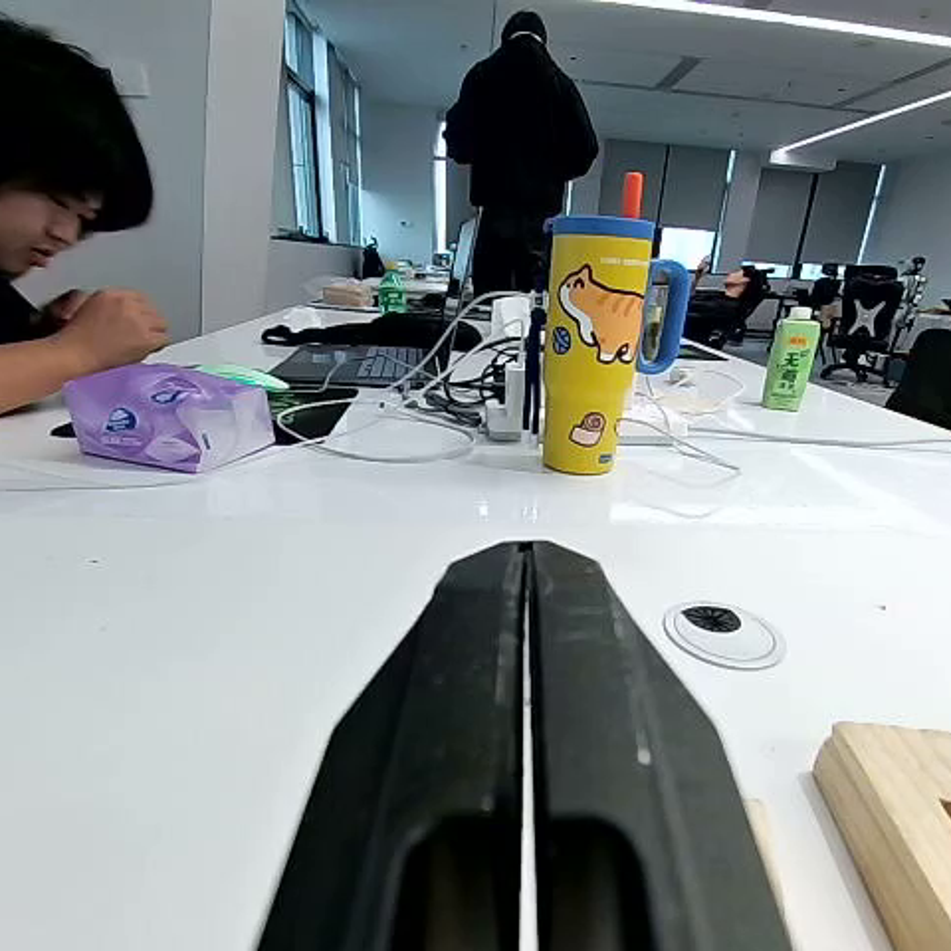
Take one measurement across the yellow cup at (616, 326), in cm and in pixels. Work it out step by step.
Real size ~ 20.6 cm
Opposite edges: (608, 469), (623, 218)
Apparent size = sqrt((623 - 608)**2 + (469 - 218)**2) = 251 px
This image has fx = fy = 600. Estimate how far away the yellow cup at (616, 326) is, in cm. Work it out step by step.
Depth = focal length * real size / apparent size = 600 * 20.6 / 251 = 49.2 cm
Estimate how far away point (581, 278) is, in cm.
48.2
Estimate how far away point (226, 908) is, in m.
0.163
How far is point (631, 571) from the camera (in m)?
0.366
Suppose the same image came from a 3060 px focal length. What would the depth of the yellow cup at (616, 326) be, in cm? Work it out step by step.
Depth = focal length * real size / apparent size = 3060 * 20.6 / 251 = 251.1 cm
